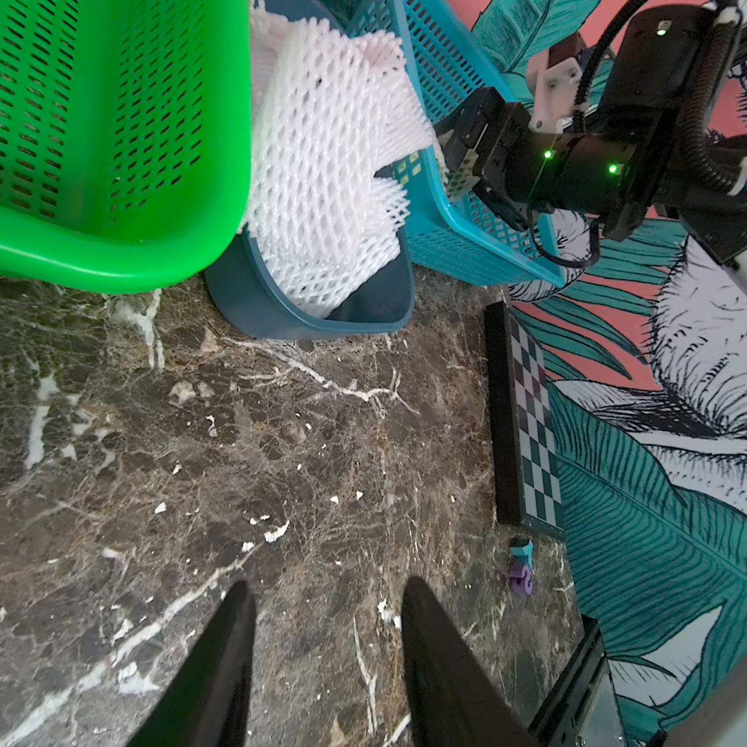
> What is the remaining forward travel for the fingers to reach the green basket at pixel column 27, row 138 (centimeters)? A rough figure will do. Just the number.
17
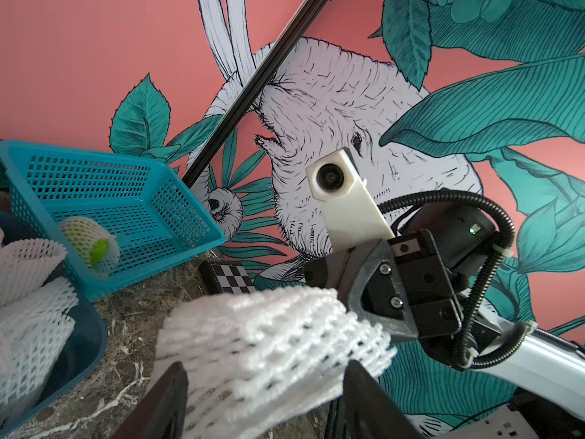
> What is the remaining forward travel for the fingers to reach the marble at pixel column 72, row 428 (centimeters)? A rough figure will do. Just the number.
11
